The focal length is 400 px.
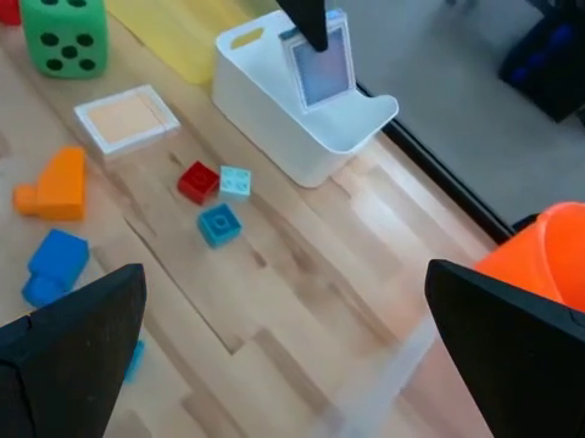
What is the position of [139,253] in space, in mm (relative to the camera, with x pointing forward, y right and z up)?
(363, -144, -33)

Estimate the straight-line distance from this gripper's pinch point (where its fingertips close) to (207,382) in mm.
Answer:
263

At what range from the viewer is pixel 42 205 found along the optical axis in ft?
1.06

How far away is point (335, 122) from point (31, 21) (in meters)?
0.36

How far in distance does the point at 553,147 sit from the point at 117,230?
2590mm

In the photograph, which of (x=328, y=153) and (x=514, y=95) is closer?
(x=328, y=153)

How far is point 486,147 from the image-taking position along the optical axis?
212.7cm

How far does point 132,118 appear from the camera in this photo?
410mm

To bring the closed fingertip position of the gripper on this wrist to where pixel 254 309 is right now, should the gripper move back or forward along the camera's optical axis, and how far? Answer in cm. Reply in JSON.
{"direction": "forward", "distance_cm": 26.8}

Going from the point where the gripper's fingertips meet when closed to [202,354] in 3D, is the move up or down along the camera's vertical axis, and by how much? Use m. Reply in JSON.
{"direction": "down", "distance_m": 0.101}

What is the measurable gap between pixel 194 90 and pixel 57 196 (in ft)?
0.73

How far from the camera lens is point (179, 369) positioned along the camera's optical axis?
329 millimetres

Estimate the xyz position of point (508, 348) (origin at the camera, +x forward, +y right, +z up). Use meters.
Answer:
(0.082, 0.043, -0.026)

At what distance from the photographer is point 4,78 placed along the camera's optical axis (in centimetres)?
40.0

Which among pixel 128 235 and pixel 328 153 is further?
pixel 328 153

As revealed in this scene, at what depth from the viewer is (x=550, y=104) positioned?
96.18 inches

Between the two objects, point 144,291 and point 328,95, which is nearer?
point 144,291

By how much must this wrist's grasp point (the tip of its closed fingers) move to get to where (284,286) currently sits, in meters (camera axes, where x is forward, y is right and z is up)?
(0.290, -0.010, -0.050)

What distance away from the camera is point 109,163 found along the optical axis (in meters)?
0.40

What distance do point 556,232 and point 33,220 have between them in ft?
1.66

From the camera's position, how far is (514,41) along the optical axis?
109.32 inches

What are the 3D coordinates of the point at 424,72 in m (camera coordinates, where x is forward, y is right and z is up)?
(2.282, 0.736, 0.824)

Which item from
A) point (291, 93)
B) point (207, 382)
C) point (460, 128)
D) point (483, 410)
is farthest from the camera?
point (460, 128)

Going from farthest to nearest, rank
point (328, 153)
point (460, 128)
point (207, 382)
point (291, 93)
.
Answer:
point (460, 128), point (291, 93), point (328, 153), point (207, 382)

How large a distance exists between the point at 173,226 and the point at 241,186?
3.22 inches

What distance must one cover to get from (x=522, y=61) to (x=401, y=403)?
262.3cm

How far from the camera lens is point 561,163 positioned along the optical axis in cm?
228.1
